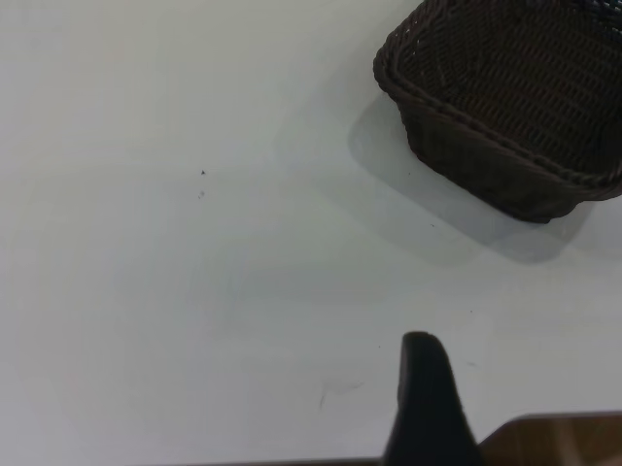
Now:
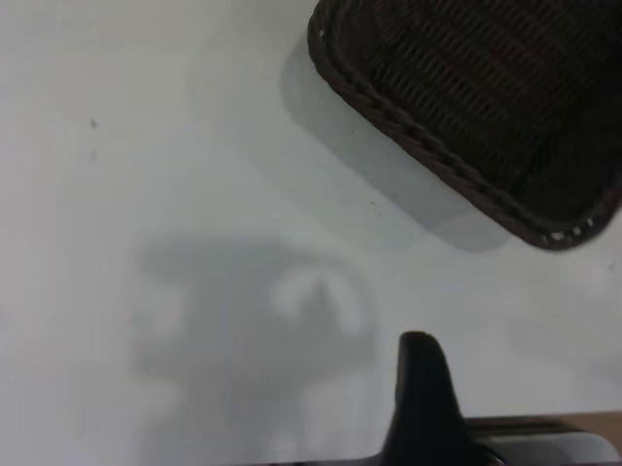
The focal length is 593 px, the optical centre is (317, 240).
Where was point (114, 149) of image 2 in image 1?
[215, 189]
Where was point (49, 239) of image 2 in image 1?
[157, 255]
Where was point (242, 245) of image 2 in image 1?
[320, 258]
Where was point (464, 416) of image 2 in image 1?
[549, 414]
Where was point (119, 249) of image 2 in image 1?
[215, 262]
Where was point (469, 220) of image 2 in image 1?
[524, 237]
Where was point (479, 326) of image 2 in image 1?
[549, 327]
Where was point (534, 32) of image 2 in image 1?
[553, 96]
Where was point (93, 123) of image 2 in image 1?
[201, 172]
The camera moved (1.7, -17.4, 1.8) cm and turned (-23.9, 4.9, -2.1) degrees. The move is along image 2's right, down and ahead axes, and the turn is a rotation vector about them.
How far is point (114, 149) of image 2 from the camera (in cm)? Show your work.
In image 1: (215, 189)
Lens distortion: small
Corrected for the turn = (215, 189) rotated by (23.9, -4.9, 2.1) degrees = (150, -96)
Parallax in y = -96 − 149 = -245 px
Pixels from centre = -96 − 240 = -336 px
Depth = (focal length × move down − pixels from centre × move ahead) ÷ parallax = (593 × (-17.4) − (-336) × 1.8) ÷ (-245) = (-10318.2 − (-604.8)) ÷ (-245) = -9713.4 ÷ (-245) = 39.6 cm
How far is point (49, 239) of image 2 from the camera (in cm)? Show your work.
In image 1: (157, 255)
Lens distortion: small
Corrected for the turn = (157, 255) rotated by (23.9, -4.9, 2.1) degrees = (89, -17)
Parallax in y = -17 − 239 = -256 px
Pixels from centre = -17 − 240 = -257 px
Depth = (focal length × move down − pixels from centre × move ahead) ÷ parallax = (593 × (-17.4) − (-257) × 1.8) ÷ (-256) = (-10318.2 − (-462.6)) ÷ (-256) = -9855.6 ÷ (-256) = 38.5 cm
